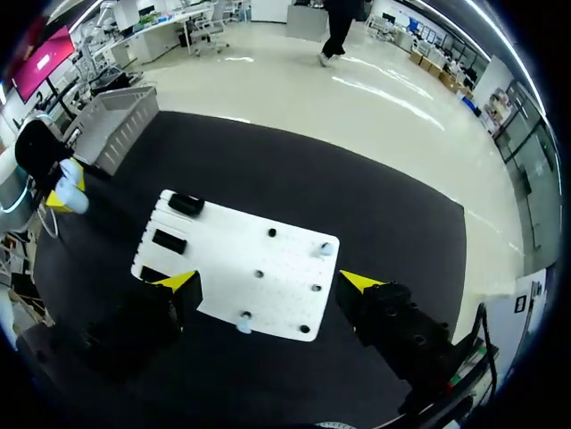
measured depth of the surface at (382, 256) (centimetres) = 26.3
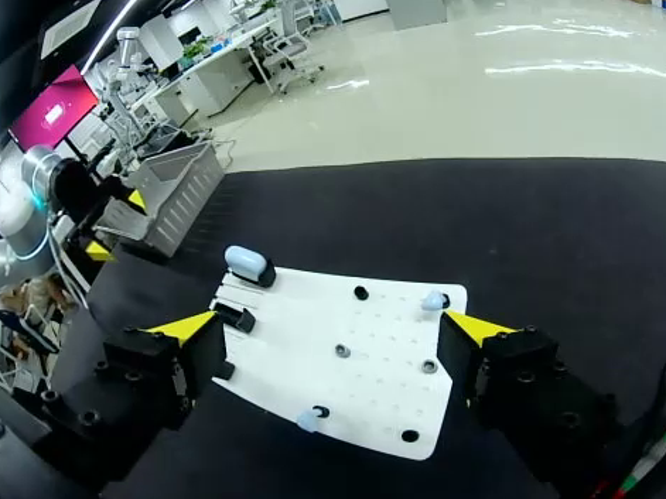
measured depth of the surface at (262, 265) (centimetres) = 31.9
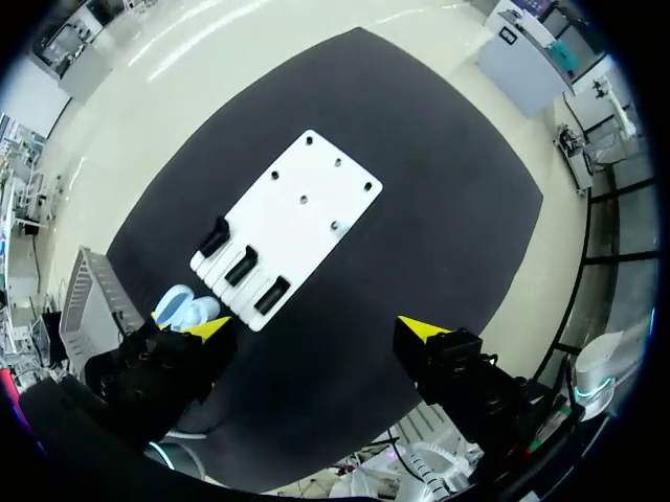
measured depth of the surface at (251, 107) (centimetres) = 34.7
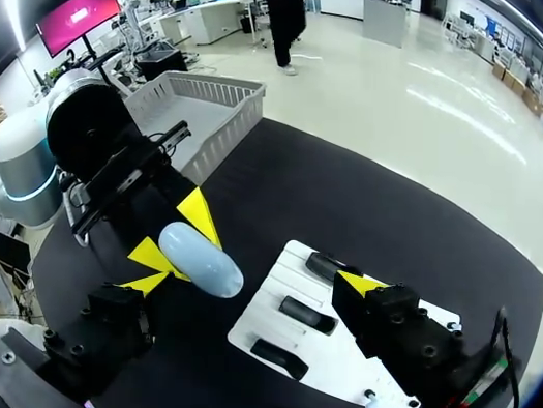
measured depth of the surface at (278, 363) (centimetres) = 19.5
